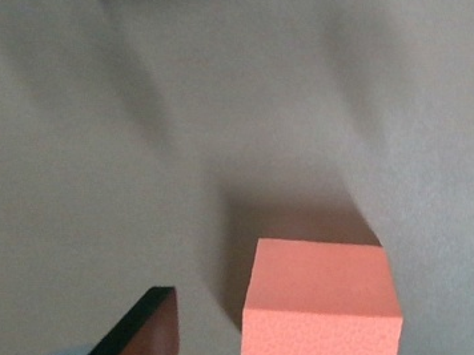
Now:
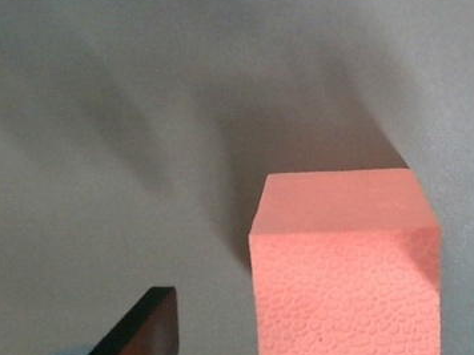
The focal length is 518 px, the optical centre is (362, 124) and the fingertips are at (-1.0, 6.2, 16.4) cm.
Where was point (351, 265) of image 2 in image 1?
[324, 341]
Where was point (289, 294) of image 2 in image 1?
out of view
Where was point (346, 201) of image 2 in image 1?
[326, 279]
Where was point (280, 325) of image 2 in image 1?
out of view
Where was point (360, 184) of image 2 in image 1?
[338, 262]
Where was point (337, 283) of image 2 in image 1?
out of view
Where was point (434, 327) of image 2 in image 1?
out of view
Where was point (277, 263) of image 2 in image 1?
[263, 334]
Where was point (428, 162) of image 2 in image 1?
[398, 243]
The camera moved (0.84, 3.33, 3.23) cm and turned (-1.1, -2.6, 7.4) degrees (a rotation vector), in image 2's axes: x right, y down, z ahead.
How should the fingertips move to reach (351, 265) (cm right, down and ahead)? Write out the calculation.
Same point in image 1: (324, 341)
Lens distortion: small
Corrected for the turn = (324, 341) rotated by (1.1, 2.6, -7.4) degrees = (375, 331)
Parallax in y = 331 − 265 = 66 px
Pixels from centre = 331 − 124 = 207 px
Depth = (focal length × move down − pixels from centre × move ahead) / parallax = (518 × 3.33 − 207 × 3.23) / 66 = (1724.94 − 668.61) / 66 = 1056.33 / 66 = 16.0 cm
Right of the camera = (x − centre x) × depth / focal length = (351 − 362) × 16.0 / 518 = -0.3 cm
Down from the camera = (y − centre y) × depth / focal length = (265 − 124) × 16.0 / 518 = 4.4 cm
Offset = (right, down, depth) − fingertips = (-0.3, 4.4, 16.0) − (-1.0, 6.2, 16.4) = (0.7, -1.8, -0.4) cm
Is that point where the fingertips would close? no
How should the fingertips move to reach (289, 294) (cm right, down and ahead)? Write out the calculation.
Same point in image 1: out of view, so can't triangulate
Depth ≈ 15.7 cm
Right of the camera = (x − centre x) × depth / focal length = (289 − 362) × 15.7 / 518 = -2.2 cm
Down from the camera = (y − centre y) × depth / focal length = (294 − 124) × 15.7 / 518 = 5.2 cm
Offset = (right, down, depth) − fingertips = (-2.2, 5.2, 15.7) − (-1.0, 6.2, 16.4) = (-1.2, -1.0, -0.7) cm
Is that point where the fingertips would close? maybe
